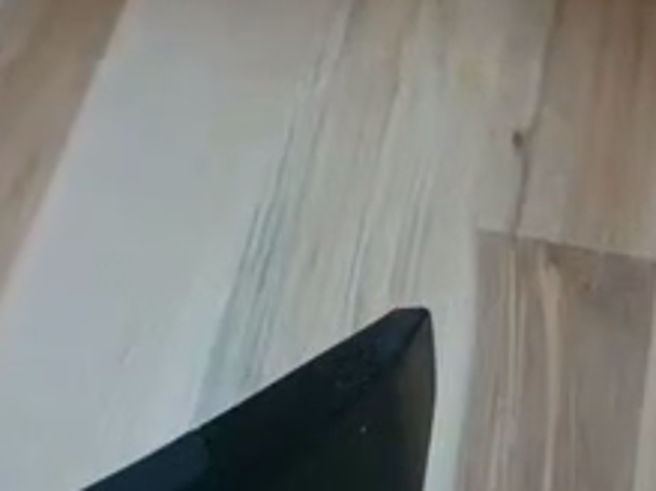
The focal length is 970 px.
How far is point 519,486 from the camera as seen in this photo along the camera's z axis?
0.189 m

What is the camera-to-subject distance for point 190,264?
0.215 meters

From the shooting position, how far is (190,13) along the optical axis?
0.777 ft

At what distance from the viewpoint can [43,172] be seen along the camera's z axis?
22.6 centimetres

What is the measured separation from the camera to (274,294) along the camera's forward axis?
0.210m

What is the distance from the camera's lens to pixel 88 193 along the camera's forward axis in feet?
0.732

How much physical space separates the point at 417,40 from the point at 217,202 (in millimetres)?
58

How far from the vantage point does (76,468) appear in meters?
0.203

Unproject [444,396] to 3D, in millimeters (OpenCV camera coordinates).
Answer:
(24, 30, 197)

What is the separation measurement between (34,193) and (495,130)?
98mm

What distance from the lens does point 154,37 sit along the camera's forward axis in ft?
0.772

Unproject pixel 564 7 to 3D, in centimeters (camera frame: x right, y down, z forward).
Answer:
(5.6, -5.7, 22.6)

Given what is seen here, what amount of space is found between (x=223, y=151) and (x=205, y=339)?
1.65 inches

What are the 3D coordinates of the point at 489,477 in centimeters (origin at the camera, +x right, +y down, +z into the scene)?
(3.2, 4.5, 19.1)

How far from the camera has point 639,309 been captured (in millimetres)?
197

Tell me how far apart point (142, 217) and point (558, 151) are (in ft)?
0.294
